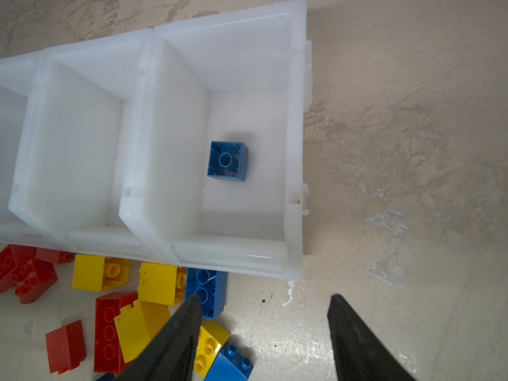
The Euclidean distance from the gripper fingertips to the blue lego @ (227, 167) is 0.131 m.
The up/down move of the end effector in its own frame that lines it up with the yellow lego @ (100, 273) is 0.079 m down.
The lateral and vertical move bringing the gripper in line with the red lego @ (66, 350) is 0.219 m left and 0.165 m down.
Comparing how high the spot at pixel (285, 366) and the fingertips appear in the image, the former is lower.
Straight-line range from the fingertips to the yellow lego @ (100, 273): 0.207 m.
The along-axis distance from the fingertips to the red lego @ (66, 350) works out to 0.072 m.
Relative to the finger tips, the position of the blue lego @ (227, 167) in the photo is higher.
